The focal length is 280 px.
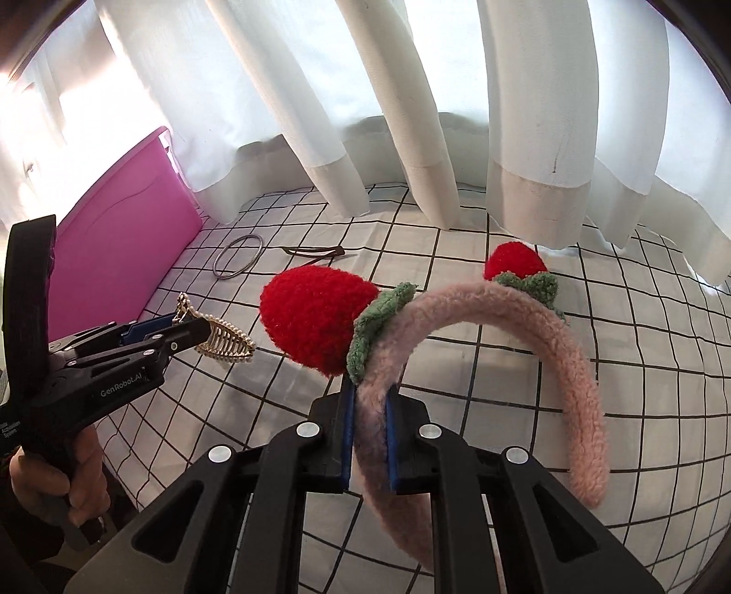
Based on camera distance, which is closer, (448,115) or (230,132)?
(448,115)

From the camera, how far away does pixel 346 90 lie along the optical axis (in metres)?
0.24

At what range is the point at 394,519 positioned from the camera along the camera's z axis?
0.287 feet

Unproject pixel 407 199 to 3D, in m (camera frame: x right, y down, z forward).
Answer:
(0.046, -0.125, 0.294)

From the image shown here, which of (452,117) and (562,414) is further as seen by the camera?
(452,117)

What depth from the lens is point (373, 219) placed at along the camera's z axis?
0.28m

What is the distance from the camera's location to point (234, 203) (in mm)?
368

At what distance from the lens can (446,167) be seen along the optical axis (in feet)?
0.69

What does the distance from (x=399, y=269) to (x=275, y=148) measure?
0.866 ft

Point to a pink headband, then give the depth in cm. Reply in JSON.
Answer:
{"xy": [539, 329], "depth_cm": 12.6}

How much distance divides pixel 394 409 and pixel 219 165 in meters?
0.39

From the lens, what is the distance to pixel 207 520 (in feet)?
0.14

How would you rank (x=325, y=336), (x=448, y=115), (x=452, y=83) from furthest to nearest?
(x=448, y=115), (x=452, y=83), (x=325, y=336)

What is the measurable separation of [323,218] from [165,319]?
0.668ft

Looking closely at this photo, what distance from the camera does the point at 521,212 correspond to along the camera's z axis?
0.21 m

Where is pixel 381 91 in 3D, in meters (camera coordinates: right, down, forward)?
(0.012, -0.172, 0.170)

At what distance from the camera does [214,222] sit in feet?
1.28

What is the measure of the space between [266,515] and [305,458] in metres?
0.03
